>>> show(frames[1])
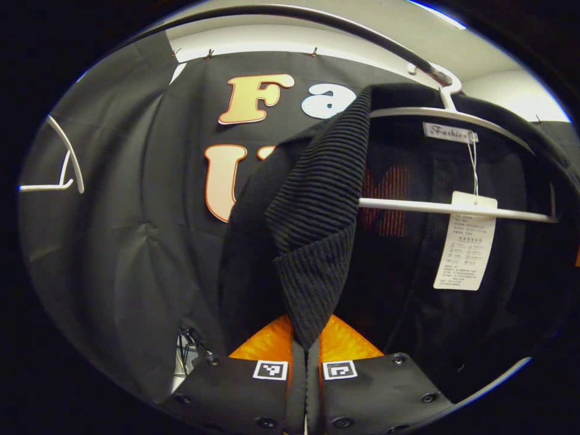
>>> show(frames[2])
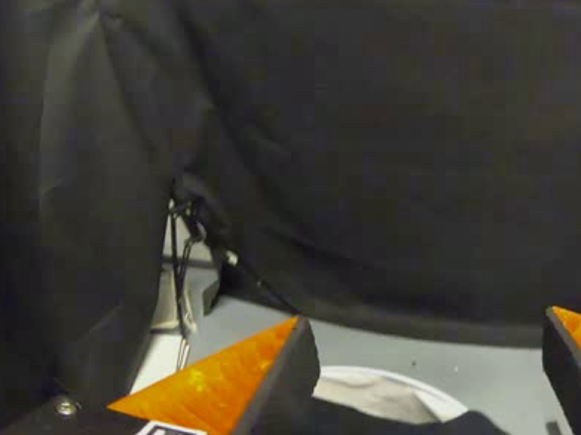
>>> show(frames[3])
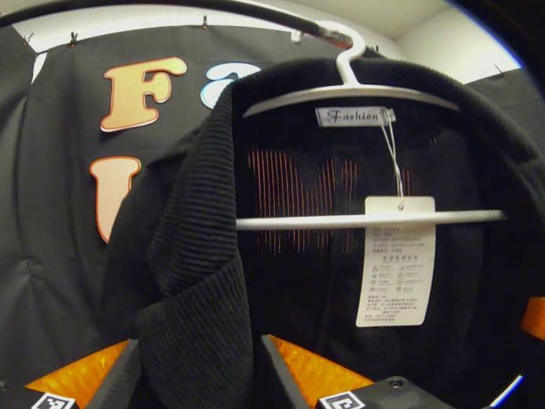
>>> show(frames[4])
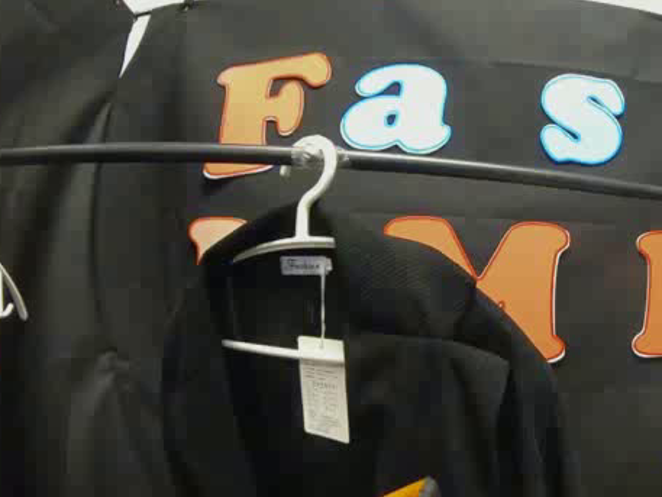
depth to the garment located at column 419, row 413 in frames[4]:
0.289 meters
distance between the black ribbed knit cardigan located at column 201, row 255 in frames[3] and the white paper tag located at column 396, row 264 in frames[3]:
0.107 meters
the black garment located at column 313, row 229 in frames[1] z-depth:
0.095 meters
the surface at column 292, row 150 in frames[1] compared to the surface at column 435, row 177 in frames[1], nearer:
The surface at column 435, row 177 in frames[1]
